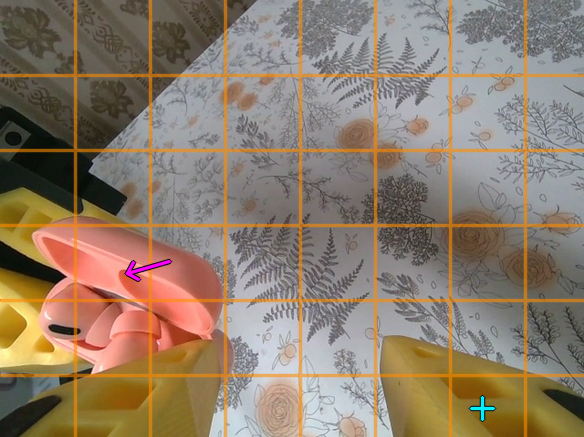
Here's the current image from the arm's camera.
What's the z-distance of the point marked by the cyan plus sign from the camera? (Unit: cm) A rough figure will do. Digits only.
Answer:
6
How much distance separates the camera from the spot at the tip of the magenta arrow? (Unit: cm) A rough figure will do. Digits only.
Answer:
10
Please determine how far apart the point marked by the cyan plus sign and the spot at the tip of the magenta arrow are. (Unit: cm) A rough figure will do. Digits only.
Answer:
9
